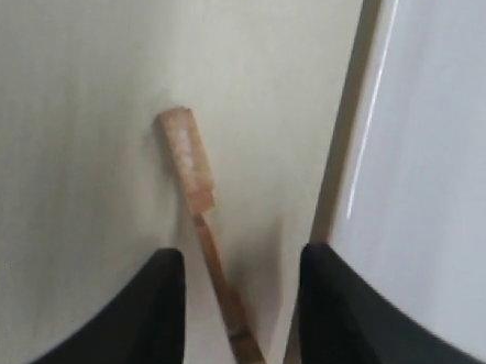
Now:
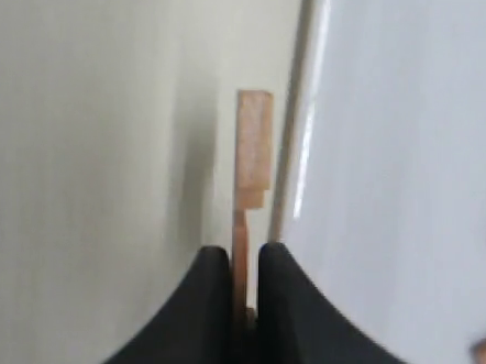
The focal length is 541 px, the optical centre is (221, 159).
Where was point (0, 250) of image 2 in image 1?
[19, 177]
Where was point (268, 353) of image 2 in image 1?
on the gripper
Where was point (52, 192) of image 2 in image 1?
[83, 119]
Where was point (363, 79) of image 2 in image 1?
[446, 34]
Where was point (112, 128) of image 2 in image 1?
[160, 54]
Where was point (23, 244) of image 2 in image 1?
[45, 174]
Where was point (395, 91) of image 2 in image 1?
[479, 53]
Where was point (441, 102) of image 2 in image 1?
out of view
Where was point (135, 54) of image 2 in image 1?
out of view
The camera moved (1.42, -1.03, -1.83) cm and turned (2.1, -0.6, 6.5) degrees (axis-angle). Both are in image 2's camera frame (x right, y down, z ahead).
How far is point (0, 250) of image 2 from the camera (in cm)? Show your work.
In image 1: (19, 177)
Lens distortion: small
With the camera's turn undone = (19, 177) rotated by (-2.1, 0.6, -6.5) degrees = (29, 219)
Parallax in y = 219 - 250 = -31 px
Pixels from centre = 219 - 159 = 60 px
Depth = (focal length * move down - pixels from centre * move ahead) / parallax = (541 * (-1.03) - 60 * (-1.83)) / (-31) = (-557.23 - (-109.8)) / (-31) = -447.43 / (-31) = 14.4 cm
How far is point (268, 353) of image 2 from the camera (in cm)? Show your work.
In image 1: it moves with the camera, so can't triangulate
Estimated depth ≈ 9.3 cm
